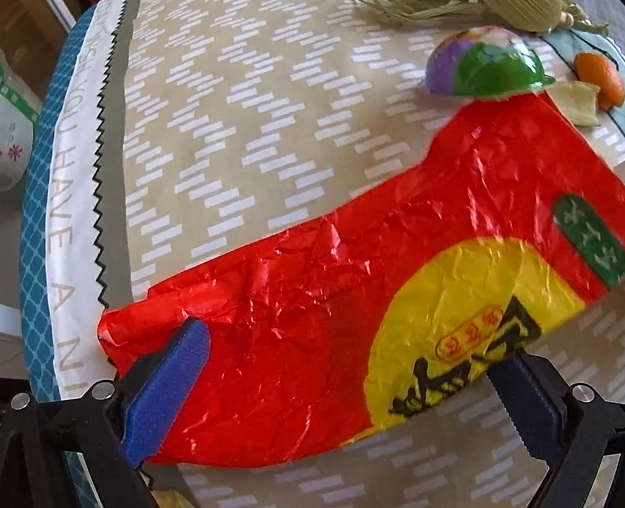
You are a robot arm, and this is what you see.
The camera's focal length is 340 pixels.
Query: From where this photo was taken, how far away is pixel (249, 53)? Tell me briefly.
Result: I'd estimate 168 mm.
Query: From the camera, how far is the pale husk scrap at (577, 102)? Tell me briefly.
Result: About 129 mm from the camera.
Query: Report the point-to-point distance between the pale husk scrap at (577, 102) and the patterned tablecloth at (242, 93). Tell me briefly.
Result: Best guess: 187 mm.
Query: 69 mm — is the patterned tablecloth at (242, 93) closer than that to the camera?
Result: no
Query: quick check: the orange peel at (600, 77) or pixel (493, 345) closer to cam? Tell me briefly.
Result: That would be pixel (493, 345).
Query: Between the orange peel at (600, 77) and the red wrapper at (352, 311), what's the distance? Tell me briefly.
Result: About 197 mm, straight-line.
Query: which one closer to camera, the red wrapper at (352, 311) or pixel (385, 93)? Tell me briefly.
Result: It looks like the red wrapper at (352, 311) is nearer.
